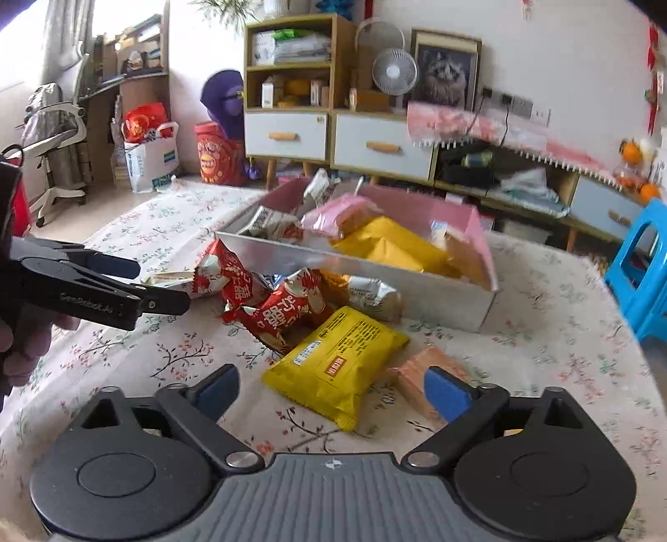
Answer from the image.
### What's the range from the camera to pixel (223,80) (cm)? Answer in a sentence.
Pixel (223,80) lies at roughly 108.6 centimeters from the camera.

### Along the optical axis, what's the offset from pixel (445,254) to pixel (572,265) (cm)? Answer in a sentence.
Compared with pixel (445,254), pixel (572,265) is farther from the lens by 9.0 centimeters.

### I'm trying to tell which is farther from the camera, pixel (364,287) or pixel (146,306). Answer in a sentence.
Looking at pixel (364,287) and pixel (146,306), the one further back is pixel (364,287).

### What's the z-distance of pixel (330,367) from the camera (cm)? Answer in a sentence.
The range from the camera to pixel (330,367) is 18.5 centimeters.

### Tell me how far it is between pixel (267,77) and pixel (445,254). (Unit: cm) Answer in a sentence.
Measured in 3D, the distance from pixel (267,77) to pixel (445,254) is 125.6 centimeters.

